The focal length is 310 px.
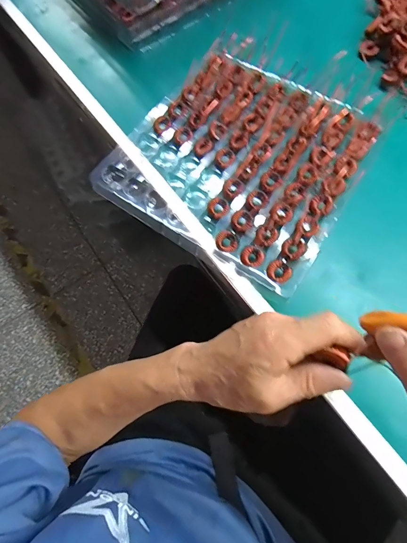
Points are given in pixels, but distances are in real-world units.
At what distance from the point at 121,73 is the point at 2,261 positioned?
0.915 meters

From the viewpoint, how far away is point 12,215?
1.297m

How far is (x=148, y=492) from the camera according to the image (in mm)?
328

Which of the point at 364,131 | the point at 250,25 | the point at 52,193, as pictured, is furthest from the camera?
the point at 52,193

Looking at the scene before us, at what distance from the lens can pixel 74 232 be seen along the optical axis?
1.212 meters

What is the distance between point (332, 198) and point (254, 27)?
1.494 ft

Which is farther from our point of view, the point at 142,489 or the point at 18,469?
the point at 142,489

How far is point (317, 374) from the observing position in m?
0.214

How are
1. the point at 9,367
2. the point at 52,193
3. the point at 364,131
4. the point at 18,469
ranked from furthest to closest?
the point at 52,193, the point at 9,367, the point at 364,131, the point at 18,469

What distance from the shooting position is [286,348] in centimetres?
20.5

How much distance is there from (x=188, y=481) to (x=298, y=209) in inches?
13.57

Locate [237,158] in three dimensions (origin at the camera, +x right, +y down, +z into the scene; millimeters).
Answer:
(43, -146, 398)

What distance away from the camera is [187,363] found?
252mm

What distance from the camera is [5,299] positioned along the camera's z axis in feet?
3.634

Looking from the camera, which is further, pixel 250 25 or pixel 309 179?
pixel 250 25

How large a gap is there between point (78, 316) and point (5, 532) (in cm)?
92.9

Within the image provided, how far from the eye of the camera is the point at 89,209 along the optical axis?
1.227 m

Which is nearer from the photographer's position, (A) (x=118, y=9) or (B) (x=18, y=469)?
(B) (x=18, y=469)

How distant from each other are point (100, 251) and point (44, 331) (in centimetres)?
33.8

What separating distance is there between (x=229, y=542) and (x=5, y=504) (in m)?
0.213

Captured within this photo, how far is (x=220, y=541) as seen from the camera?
302mm

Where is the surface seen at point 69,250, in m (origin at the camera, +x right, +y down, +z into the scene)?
(-0.507, -0.078, 1.172)

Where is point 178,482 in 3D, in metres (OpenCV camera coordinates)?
(-0.029, 0.245, 0.357)
